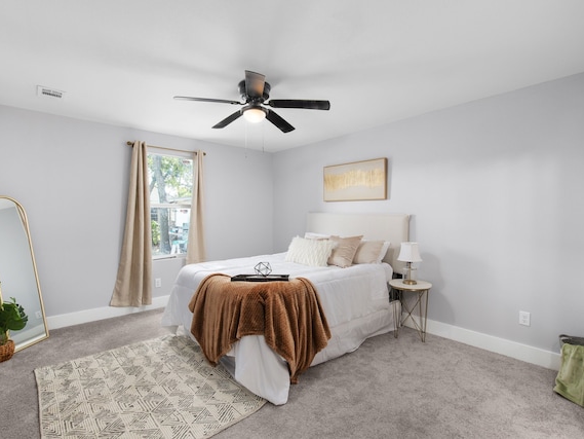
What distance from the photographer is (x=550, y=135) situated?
2687 millimetres

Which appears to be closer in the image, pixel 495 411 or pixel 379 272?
pixel 495 411

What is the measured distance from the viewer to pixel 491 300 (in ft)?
10.0

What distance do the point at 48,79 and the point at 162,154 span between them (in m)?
1.79

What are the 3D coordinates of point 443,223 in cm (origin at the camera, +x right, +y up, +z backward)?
(167, -4, -339)

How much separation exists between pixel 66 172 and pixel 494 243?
476cm

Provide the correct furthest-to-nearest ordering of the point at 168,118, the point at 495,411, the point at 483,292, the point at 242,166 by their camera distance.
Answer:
the point at 242,166, the point at 168,118, the point at 483,292, the point at 495,411

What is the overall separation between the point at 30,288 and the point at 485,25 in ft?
15.2

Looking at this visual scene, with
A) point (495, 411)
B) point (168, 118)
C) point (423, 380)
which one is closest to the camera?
point (495, 411)

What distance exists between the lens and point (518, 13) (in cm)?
179

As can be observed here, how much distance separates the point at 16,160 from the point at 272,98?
9.41ft

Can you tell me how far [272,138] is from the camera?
4603 mm

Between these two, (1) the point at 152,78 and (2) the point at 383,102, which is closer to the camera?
(1) the point at 152,78

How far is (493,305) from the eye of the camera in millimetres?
3036

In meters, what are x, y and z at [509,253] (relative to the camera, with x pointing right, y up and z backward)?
(2.07, -0.32, -2.92)

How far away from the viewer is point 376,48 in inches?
85.4

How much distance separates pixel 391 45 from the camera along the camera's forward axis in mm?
2129

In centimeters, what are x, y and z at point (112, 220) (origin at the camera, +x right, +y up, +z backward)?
(-232, -1, -401)

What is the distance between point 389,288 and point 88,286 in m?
3.66

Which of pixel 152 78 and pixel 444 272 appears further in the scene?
pixel 444 272

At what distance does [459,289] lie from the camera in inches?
129

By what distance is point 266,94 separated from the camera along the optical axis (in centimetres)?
262

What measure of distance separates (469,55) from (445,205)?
1.58m
